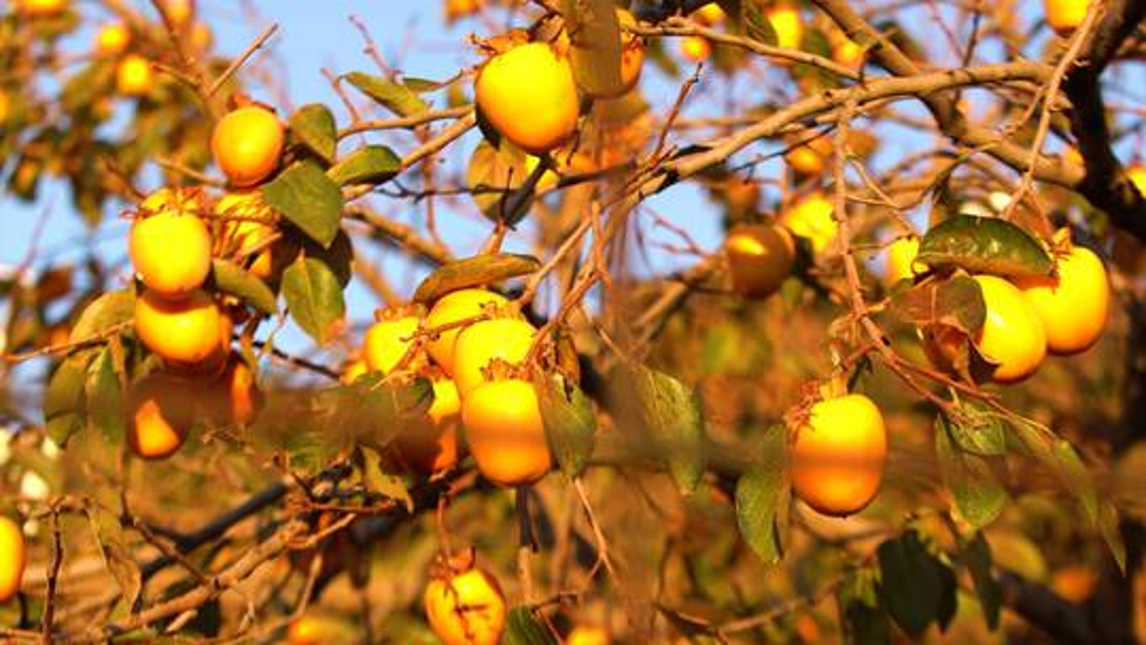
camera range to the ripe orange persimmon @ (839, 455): 123 cm
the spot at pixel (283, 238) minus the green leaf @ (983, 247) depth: 23 cm
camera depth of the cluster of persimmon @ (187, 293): 144 cm
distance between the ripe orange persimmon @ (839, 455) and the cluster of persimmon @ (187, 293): 44 cm
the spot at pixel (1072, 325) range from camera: 133 cm
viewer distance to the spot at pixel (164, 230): 142 cm
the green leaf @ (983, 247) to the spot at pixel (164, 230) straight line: 49 cm
